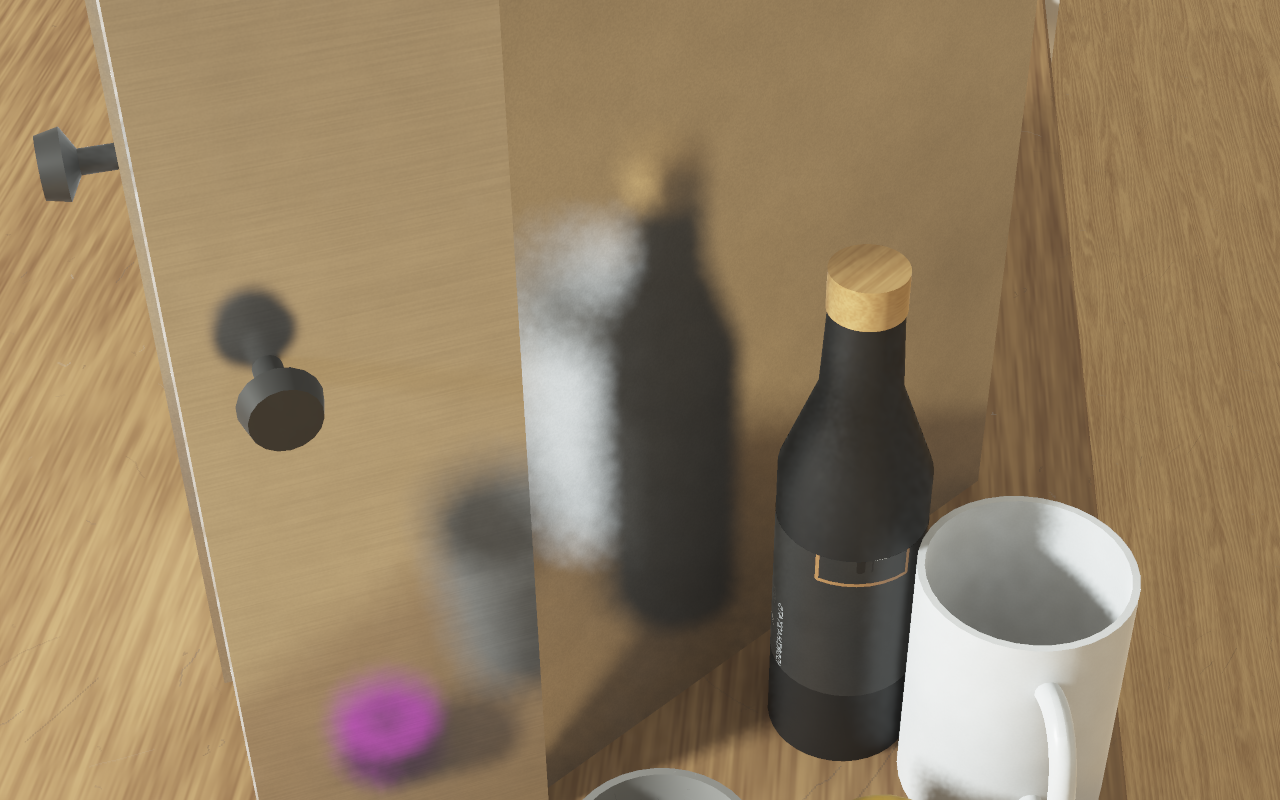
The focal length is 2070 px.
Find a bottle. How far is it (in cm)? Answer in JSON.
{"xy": [850, 523], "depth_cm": 77.6}
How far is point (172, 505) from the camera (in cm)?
98.8
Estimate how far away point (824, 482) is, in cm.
77.3
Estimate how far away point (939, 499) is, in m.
0.976
